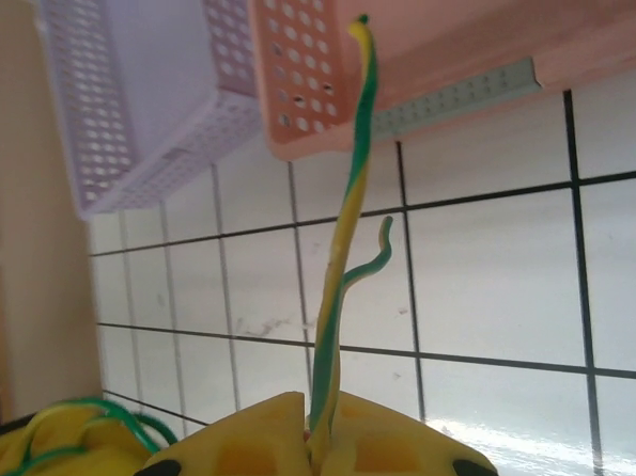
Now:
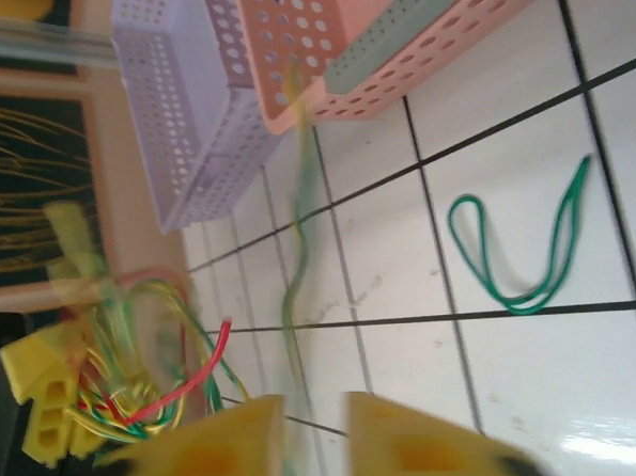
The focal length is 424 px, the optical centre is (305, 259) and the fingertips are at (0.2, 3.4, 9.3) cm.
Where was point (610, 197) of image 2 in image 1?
[581, 283]
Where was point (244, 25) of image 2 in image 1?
[254, 31]
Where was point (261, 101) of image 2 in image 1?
[265, 120]
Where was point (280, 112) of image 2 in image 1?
[288, 137]
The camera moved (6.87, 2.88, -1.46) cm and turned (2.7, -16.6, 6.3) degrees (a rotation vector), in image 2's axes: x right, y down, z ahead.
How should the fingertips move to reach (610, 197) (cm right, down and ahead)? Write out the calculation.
Match in image 1: (581, 283)
Lens distortion: small
Without the rotation = (581, 283) rotated by (-2.7, 16.6, -6.3) degrees = (808, 266)
Disparity in x = 808 - 610 = 198 px
Pixels from centre = 808 - 305 = 503 px
Depth = (focal length * move right - pixels from centre * move ahead) / disparity = (424 * 6.87 - 503 * (-1.46)) / 198 = (2912.88 - (-734.38)) / 198 = 3647.26 / 198 = 18.4 cm
Right of the camera ~ 13.5 cm
Down from the camera ~ -2.7 cm
From the fingertips = (right, down, depth) - fingertips = (13.5, -2.7, 18.4) - (0.2, 3.4, 9.3) = (13.3, -6.1, 9.1) cm
Is that point where the fingertips would close? no
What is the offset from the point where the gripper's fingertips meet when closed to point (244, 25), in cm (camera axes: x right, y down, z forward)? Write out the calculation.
Match in image 1: (254, 31)
Lens distortion: small
Without the rotation = (254, 31) rotated by (-2.7, 16.6, -6.3) degrees = (354, 56)
Disparity in x = 354 - 244 = 110 px
Pixels from centre = 354 - 305 = 49 px
Depth = (focal length * move right - pixels from centre * move ahead) / disparity = (424 * 6.87 - 49 * (-1.46)) / 110 = (2912.88 - (-71.54)) / 110 = 2984.42 / 110 = 27.1 cm
Right of the camera ~ -4.0 cm
Down from the camera ~ -15.2 cm
From the fingertips = (right, down, depth) - fingertips = (-4.0, -15.2, 27.1) - (0.2, 3.4, 9.3) = (-4.2, -18.6, 17.8) cm
Is that point where the fingertips would close? no
